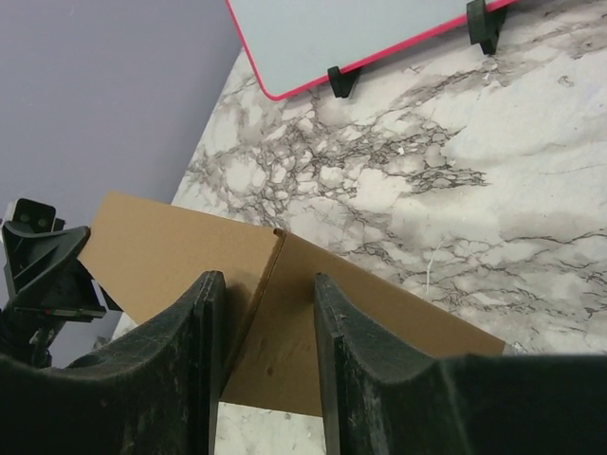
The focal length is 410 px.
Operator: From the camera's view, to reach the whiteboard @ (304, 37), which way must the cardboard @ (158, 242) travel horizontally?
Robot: right
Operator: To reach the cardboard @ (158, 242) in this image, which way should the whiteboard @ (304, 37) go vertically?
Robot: down
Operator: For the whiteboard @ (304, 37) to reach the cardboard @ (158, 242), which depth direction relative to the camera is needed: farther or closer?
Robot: closer
